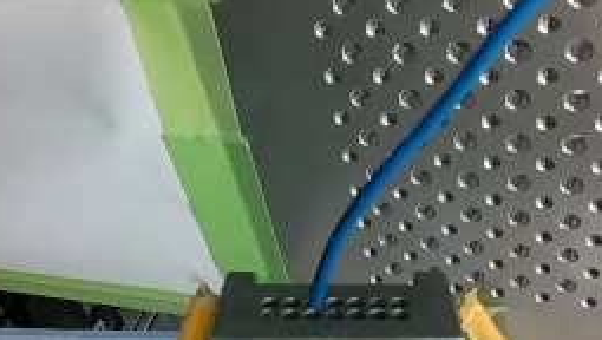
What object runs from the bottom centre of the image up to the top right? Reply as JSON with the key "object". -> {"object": "blue cable"}
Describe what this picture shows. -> A blue cable curves up from a dark block with two rows of round bumps or holes, over a grey metal surface covered in round dimples, with a white sheet edged in green tape on the left.
which of the surface at (555, 83) and the green tape at pixel (208, 157) does the camera see from farther away -> The green tape at pixel (208, 157).
What's the camera depth reading for the surface at (544, 334)? -> Approximately 345 millimetres.
Estimate how far the green tape at pixel (208, 157) lies from the surface at (475, 253) in the physical scene. -> Approximately 132 millimetres.
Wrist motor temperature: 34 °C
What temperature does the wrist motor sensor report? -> 34 °C
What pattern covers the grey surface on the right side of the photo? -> Rows of round dimples
what's the real distance the surface at (86, 114) to the surface at (227, 178) -> Approximately 75 millimetres.
